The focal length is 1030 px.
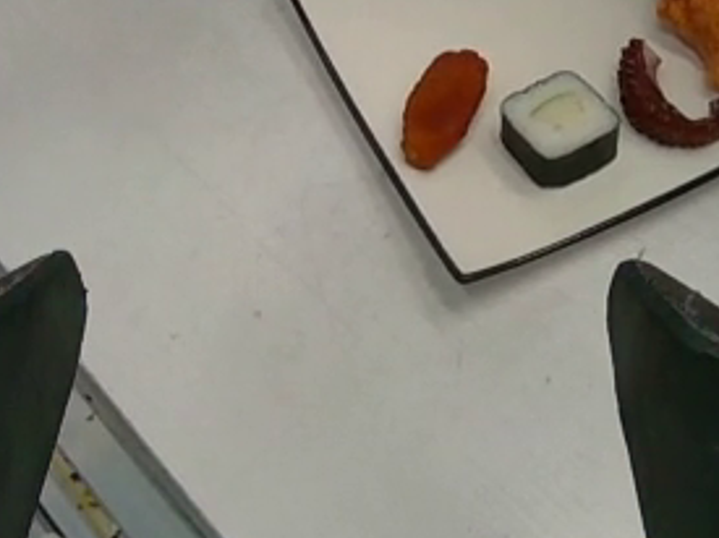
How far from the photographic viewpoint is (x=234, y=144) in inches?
19.39

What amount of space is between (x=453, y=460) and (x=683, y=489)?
0.29m

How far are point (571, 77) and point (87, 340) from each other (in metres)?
0.24

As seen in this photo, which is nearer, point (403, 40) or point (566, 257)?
point (566, 257)

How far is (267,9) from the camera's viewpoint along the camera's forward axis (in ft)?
1.74

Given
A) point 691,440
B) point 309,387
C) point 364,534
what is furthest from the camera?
point 309,387

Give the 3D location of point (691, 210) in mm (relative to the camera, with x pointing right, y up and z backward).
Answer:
(144, 26, -439)

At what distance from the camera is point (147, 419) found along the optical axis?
434 millimetres

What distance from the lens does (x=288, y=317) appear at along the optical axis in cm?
44.5

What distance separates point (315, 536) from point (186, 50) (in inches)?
10.17

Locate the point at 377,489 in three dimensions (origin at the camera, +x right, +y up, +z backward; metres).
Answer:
(0.007, -0.085, -0.405)

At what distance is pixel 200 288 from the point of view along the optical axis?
1.504ft

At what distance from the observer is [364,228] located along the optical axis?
460 millimetres

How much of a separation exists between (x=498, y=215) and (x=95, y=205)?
0.19m

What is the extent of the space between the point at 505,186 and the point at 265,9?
17.5 cm

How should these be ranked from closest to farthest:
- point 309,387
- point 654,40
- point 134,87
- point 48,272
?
point 48,272, point 309,387, point 654,40, point 134,87

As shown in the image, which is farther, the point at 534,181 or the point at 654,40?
the point at 654,40

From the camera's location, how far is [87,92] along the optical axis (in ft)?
1.71

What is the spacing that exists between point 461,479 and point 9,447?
0.29 metres

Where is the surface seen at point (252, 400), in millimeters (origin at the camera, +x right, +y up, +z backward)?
(-44, -53, -430)

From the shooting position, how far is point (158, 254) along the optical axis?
470 millimetres

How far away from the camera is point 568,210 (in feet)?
1.42

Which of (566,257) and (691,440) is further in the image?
(566,257)
